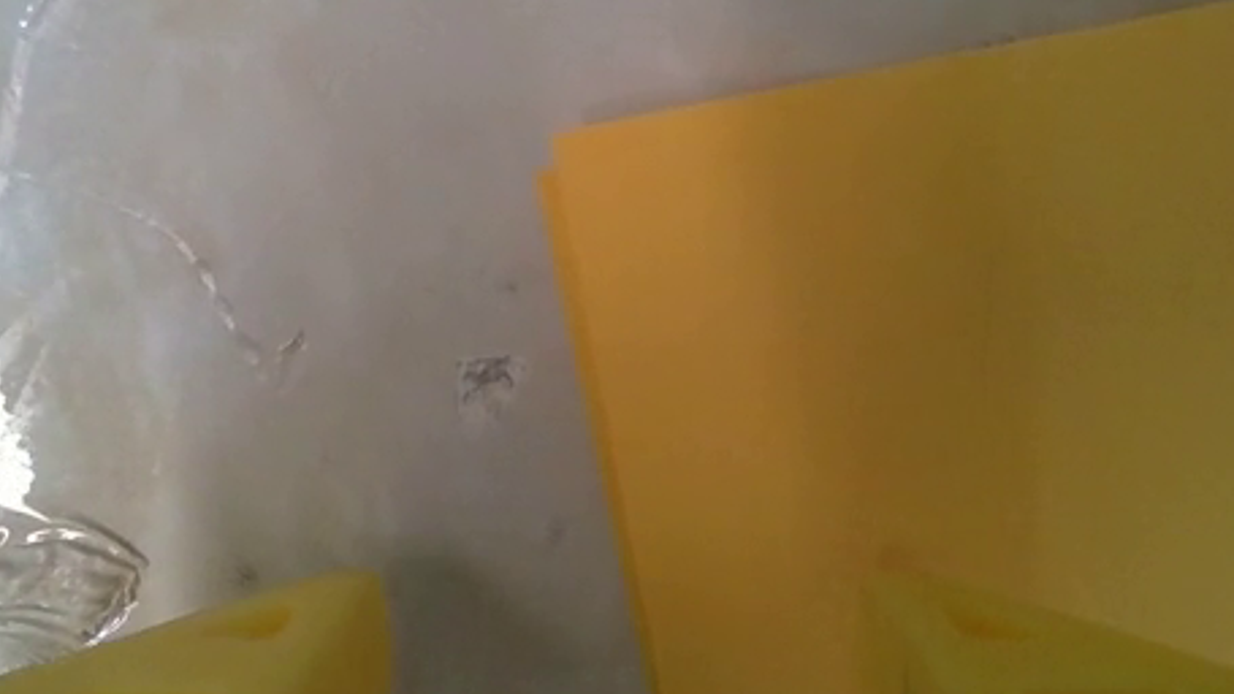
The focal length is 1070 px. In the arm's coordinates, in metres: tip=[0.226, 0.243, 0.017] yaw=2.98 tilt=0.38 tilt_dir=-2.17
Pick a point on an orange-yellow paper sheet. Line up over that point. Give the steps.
Orange-yellow paper sheet: at (1091, 323)
Where the gripper would land: (613, 588)
Offset right in the picture ≈ 0.046 m
Offset up in the picture ≈ 0.024 m
Picture right, in the arm's axes = (cos(yaw), sin(yaw)) = (cos(2.98), sin(2.98)) = (-0.987, 0.161)
Picture up, in the arm's axes = (-sin(yaw), cos(yaw)) = (-0.161, -0.987)
Move = offset right · picture right + offset up · picture up = 0.046 · (-0.987, 0.161) + 0.024 · (-0.161, -0.987) = (-0.049, -0.016) m
Target = tip + move = (0.226, 0.243) + (-0.049, -0.016) = (0.177, 0.227) m
Length of the move = √((-0.049)² + (-0.016)²) = 0.052 m
Lined up already (within 0.02 m)? 0.052 ≥ 0.02, so no
